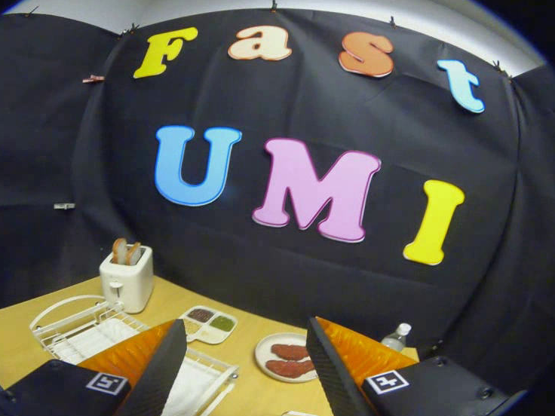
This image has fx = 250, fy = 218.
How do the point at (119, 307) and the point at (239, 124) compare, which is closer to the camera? The point at (119, 307).
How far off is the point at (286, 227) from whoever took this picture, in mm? Approx. 776 mm.
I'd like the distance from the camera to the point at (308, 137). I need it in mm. Approx. 737 mm.
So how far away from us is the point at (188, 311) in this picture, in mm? Approx. 636 mm.
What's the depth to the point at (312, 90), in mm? Approx. 715 mm.
